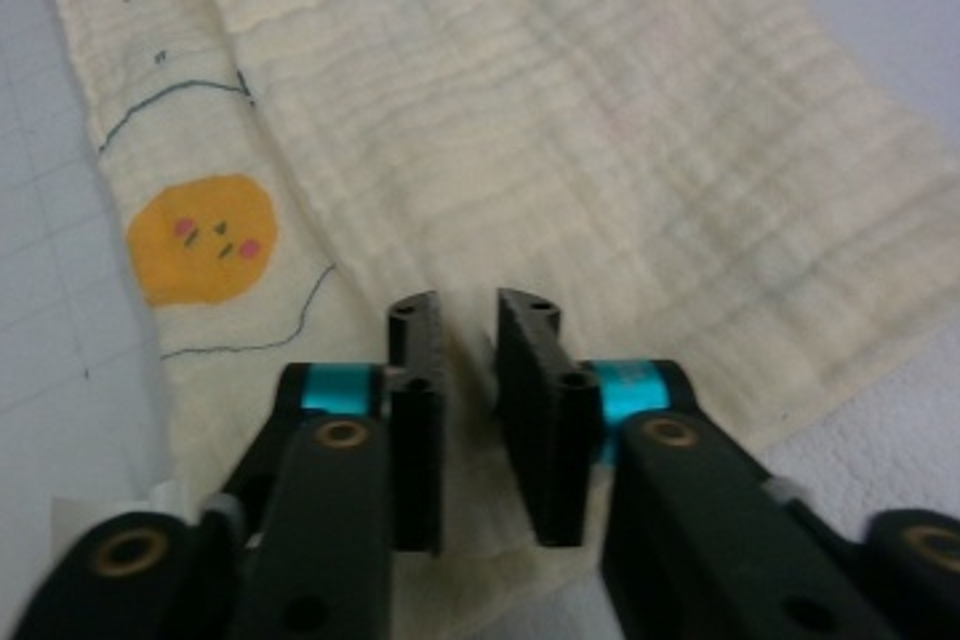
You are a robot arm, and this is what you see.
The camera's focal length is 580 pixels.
Q1. To get the orange blob more centred, should the arm rotate the camera a bit left?
A1. yes

Q2. Would tapping the orange blob from the left move it closer to the middle of the image?
A2. yes

